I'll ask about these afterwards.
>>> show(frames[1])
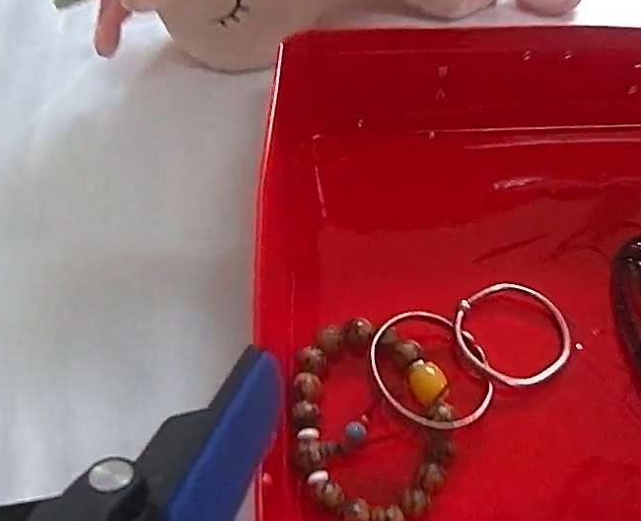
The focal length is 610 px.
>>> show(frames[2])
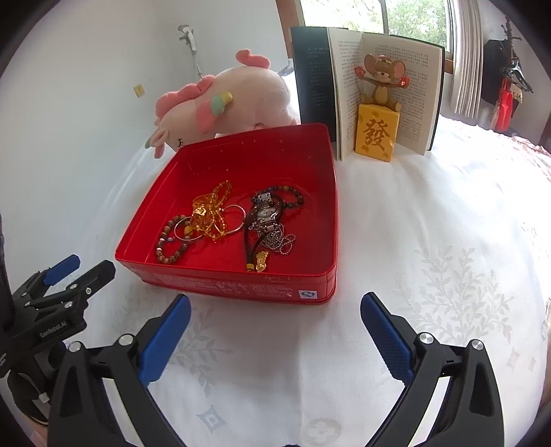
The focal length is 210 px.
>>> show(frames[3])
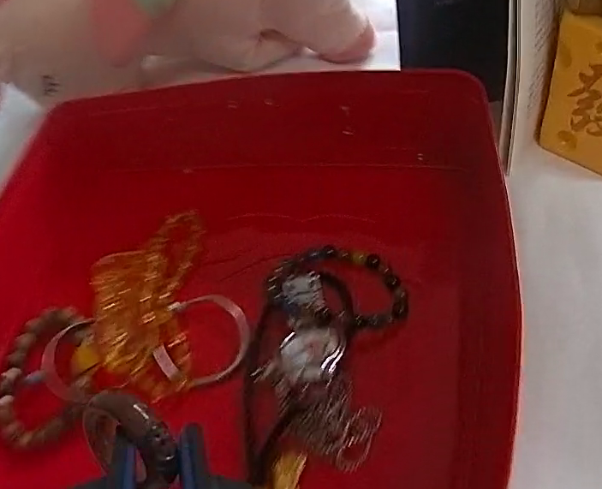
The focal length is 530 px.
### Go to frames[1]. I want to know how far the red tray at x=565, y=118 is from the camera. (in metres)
The camera sees the red tray at x=565, y=118 at a depth of 0.291 meters.

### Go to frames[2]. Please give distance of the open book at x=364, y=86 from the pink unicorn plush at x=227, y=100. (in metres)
The actual distance between the open book at x=364, y=86 and the pink unicorn plush at x=227, y=100 is close to 0.229 meters.

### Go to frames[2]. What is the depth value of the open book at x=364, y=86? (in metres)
The distance between the camera and the open book at x=364, y=86 comes out to 0.244 meters.

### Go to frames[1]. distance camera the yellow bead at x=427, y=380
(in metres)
The picture puts the yellow bead at x=427, y=380 at a depth of 0.222 meters.

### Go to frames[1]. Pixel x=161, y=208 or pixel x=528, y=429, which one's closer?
Of pixel x=528, y=429 and pixel x=161, y=208, the shallower in depth is pixel x=528, y=429.

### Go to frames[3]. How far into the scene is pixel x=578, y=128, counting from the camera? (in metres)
The scene depth at pixel x=578, y=128 is 0.276 meters.

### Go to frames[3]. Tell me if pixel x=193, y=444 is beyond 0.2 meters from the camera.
no

